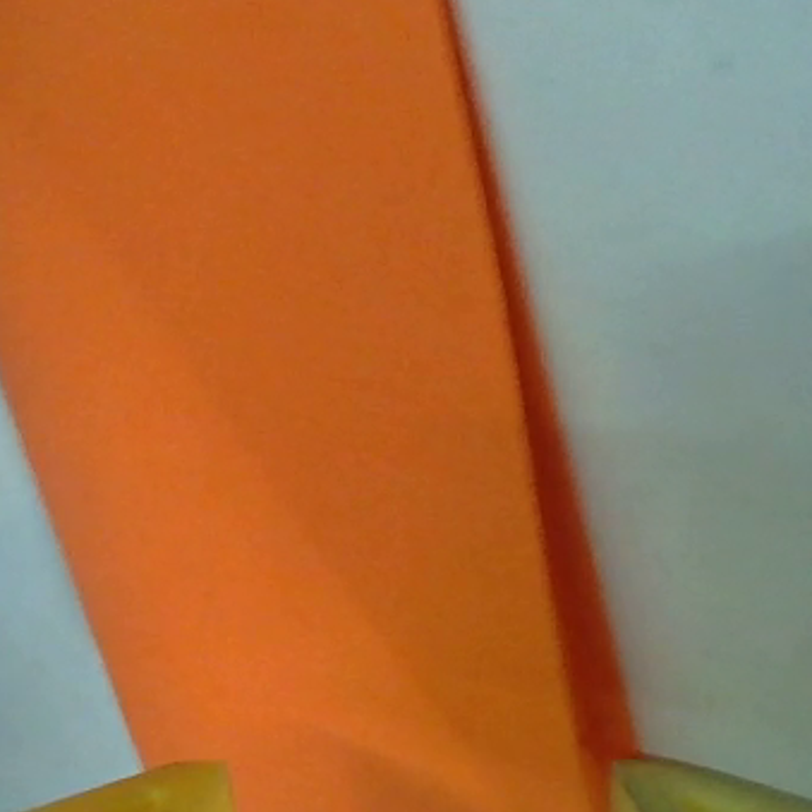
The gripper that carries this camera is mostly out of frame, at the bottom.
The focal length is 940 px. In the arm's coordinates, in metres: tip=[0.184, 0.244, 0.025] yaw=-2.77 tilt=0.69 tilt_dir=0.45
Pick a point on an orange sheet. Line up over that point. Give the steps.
Orange sheet: at (183, 111)
Going straight down, the gripper lands at: (501, 728)
Gap right in the image ≈ -0.044 m
Gap up in the image ≈ 0.060 m
Image right, in the arm's axes = (cos(yaw), sin(yaw)) = (cos(-2.77), sin(-2.77)) = (-0.932, -0.363)
Image up, in the arm's axes = (-sin(yaw), cos(yaw)) = (0.363, -0.932)
Move = gap right × image right + gap up × image up = -0.044 × (-0.932, -0.363) + 0.060 × (0.363, -0.932) = (0.063, -0.040) m
New position = tip + move = (0.184, 0.244) + (0.063, -0.040) = (0.247, 0.204) m
Length of the move = √(0.063² + (-0.040)²) = 0.075 m
Lined up before the move (within 0.02 m)? 0.075 ≥ 0.02, so no
